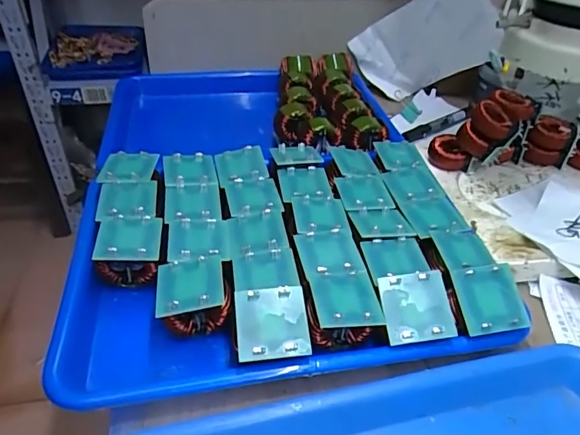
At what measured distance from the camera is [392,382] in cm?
28.9

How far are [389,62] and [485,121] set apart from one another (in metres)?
0.29

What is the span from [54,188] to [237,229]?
132.6 cm

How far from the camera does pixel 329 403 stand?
28.0cm

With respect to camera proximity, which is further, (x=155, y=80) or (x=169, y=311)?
(x=155, y=80)

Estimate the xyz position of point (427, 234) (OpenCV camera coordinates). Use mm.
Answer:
(112, 14, 380)

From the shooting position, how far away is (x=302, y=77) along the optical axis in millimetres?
628

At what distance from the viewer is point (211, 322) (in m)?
0.34

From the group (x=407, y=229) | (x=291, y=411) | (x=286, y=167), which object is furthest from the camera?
(x=286, y=167)

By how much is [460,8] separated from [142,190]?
47.6cm

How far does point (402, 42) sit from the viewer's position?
0.68 meters

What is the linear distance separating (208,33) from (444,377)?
0.80 meters

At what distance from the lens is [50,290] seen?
1.63 metres

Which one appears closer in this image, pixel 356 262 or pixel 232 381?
pixel 232 381

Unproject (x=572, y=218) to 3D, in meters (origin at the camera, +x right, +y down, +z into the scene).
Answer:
(0.260, 0.001, 0.424)

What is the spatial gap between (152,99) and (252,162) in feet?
0.92

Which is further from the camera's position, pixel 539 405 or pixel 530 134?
pixel 530 134

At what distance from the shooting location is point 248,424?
27.0 centimetres

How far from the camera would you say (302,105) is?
555mm

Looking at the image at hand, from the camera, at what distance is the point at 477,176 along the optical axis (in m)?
0.49

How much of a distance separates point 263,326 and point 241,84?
1.504ft

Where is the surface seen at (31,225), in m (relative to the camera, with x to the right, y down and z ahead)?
(-0.848, 0.026, 1.590)

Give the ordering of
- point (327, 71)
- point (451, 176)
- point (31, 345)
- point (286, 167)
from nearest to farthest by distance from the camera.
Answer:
point (286, 167) → point (451, 176) → point (327, 71) → point (31, 345)
